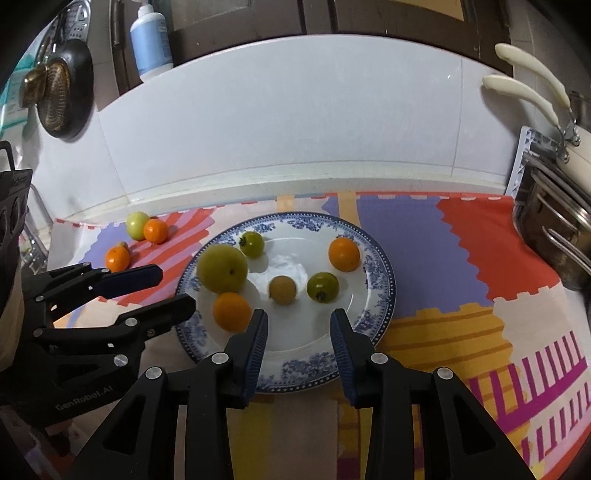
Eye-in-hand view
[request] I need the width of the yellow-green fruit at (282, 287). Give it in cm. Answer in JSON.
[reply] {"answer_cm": 2.4}
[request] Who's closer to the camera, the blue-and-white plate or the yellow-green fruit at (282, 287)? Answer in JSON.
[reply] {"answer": "blue-and-white plate"}
